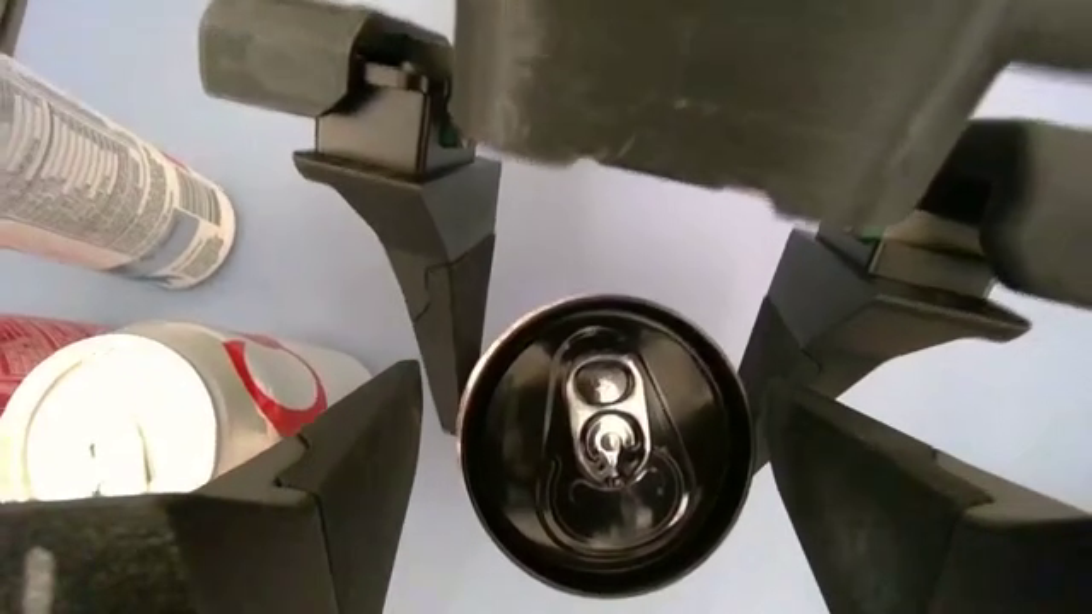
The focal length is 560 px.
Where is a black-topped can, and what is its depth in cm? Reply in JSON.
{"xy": [604, 434], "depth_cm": 13.8}
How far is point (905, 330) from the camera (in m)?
0.118
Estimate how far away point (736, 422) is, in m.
0.138
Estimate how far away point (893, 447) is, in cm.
8.0
